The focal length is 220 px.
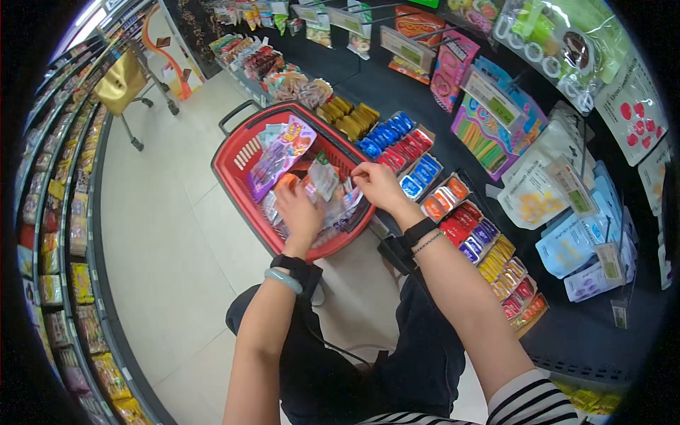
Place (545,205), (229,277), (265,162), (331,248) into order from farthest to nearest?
(229,277)
(265,162)
(331,248)
(545,205)

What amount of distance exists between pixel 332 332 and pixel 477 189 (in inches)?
28.11

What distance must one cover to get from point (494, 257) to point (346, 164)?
49.2 cm

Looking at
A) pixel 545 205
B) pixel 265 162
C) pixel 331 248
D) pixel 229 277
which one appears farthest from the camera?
pixel 229 277

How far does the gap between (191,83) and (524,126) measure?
177.0cm

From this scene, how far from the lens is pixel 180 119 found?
1.04 m

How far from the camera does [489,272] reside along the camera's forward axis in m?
0.49

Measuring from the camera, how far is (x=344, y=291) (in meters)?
0.75

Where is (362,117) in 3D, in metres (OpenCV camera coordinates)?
(0.045, -0.286, 0.614)

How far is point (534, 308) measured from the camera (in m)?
0.44

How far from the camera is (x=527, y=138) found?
292 mm

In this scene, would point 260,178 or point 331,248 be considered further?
point 260,178

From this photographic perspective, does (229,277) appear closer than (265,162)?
No

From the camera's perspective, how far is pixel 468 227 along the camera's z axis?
52.1cm

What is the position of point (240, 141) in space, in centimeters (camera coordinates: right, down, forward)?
(-33.2, -21.9, 59.1)

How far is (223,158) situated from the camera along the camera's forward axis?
0.56m

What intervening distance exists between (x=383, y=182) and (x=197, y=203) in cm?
98.5

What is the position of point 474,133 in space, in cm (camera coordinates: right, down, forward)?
(28.8, -17.9, 41.2)

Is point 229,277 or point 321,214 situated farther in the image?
point 229,277

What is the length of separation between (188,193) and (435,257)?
3.866 ft

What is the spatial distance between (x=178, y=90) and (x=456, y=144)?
176.2 cm

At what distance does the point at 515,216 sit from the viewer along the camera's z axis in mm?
354

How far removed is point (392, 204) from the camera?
0.35m
